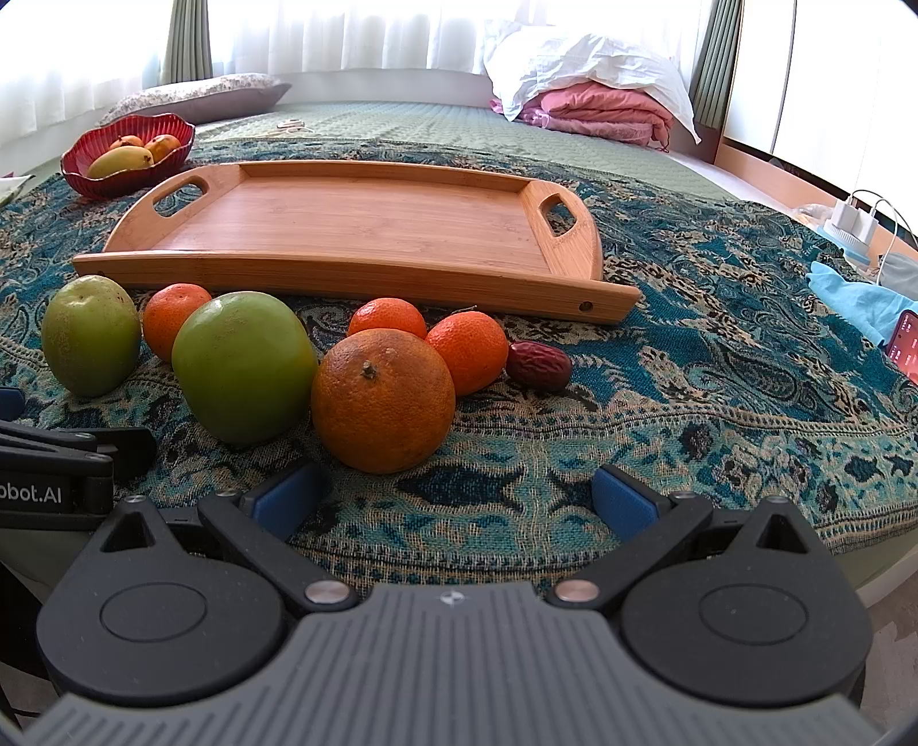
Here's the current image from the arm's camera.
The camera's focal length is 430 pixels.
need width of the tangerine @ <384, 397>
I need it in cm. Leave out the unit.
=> 4.8
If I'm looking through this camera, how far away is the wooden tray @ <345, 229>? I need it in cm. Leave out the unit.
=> 30.1
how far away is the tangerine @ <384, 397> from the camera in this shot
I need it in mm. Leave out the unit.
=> 132
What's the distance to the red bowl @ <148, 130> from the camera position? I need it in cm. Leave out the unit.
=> 49.5
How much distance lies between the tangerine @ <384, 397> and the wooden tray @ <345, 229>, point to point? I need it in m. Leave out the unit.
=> 0.211
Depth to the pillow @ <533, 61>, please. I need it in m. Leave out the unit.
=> 1.128
